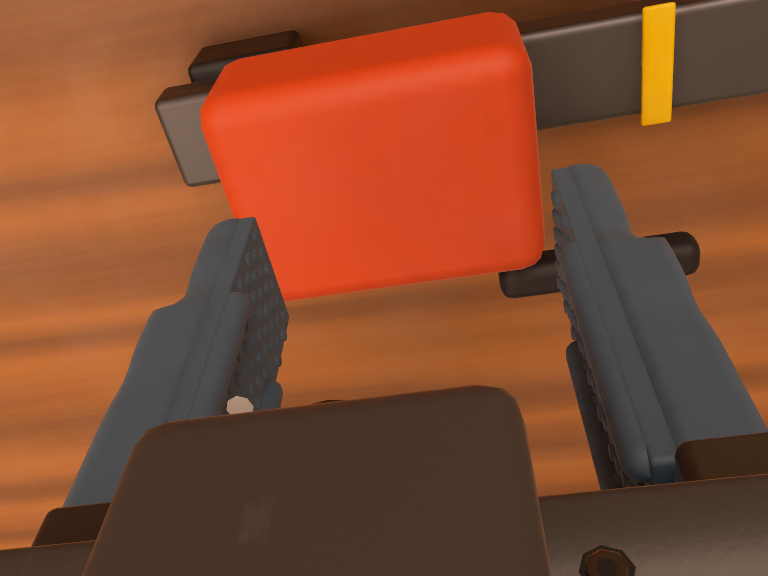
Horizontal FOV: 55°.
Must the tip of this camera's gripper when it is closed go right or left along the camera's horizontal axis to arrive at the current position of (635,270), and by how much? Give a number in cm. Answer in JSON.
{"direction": "right", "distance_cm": 3.3}

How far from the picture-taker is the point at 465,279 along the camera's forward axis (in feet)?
1.12

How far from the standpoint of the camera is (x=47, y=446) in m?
0.42

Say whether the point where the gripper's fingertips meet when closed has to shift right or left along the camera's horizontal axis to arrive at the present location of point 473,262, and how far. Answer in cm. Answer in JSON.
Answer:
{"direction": "right", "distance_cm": 2.1}

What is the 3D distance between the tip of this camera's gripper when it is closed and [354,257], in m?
0.06

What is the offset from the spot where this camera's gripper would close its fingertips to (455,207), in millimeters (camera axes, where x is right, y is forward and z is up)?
(14, 47, 14)

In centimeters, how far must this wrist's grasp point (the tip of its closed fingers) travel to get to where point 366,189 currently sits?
4.9

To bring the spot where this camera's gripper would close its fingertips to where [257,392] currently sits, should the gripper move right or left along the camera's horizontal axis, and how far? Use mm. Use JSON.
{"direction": "left", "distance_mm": 30}

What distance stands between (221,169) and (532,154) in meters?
0.09

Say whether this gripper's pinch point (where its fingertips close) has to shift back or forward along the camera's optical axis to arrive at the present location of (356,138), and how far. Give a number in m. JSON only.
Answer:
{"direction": "forward", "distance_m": 0.036}

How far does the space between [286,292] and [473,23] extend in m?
0.10

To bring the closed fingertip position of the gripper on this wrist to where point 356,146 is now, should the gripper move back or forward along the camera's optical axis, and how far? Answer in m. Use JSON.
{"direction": "forward", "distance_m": 0.037}

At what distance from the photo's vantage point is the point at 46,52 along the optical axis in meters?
0.28

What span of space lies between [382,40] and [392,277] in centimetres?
6.8

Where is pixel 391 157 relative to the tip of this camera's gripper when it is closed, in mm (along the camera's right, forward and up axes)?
(-4, 39, 26)

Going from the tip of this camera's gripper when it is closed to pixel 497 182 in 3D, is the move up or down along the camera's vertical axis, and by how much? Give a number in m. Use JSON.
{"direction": "up", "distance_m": 0.020}

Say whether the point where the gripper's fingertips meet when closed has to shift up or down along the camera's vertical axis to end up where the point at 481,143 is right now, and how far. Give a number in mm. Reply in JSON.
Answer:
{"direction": "up", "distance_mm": 30}

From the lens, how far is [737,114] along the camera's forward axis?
0.29 metres

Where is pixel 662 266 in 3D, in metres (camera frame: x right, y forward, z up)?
(0.043, 0.113, 0.003)

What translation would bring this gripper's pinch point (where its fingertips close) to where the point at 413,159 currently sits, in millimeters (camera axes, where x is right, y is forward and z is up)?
(2, 39, 26)
